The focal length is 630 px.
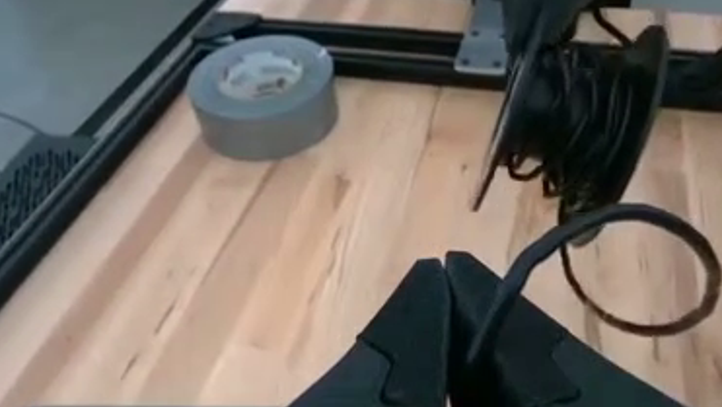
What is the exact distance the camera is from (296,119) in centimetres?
55.4

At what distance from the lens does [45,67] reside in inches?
83.82

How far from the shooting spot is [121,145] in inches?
23.15

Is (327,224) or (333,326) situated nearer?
(333,326)

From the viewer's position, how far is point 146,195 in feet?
1.823

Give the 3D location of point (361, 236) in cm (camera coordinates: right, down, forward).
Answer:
(0.0, 2.6, 49.8)

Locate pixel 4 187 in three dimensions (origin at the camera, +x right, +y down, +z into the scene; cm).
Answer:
(-47.4, -2.1, 85.8)

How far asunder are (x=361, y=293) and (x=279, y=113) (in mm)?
180

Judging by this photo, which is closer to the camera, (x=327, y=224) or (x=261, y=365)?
(x=261, y=365)

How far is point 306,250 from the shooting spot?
1.622 ft

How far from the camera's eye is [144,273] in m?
0.495

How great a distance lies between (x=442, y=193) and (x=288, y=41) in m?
0.227

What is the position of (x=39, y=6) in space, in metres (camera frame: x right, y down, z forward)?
(-1.232, -0.756, 2.435)

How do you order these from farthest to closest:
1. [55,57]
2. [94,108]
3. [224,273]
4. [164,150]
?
1. [55,57]
2. [94,108]
3. [164,150]
4. [224,273]

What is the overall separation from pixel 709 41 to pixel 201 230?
0.543 metres

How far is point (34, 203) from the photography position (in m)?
0.833

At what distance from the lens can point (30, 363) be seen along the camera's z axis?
449mm

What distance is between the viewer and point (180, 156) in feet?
1.927

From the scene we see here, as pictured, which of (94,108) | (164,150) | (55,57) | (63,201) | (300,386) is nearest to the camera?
(300,386)

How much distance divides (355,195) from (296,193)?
50 mm

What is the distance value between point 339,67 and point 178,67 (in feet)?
0.557

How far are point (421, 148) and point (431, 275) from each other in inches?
18.73

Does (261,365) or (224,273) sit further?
(224,273)
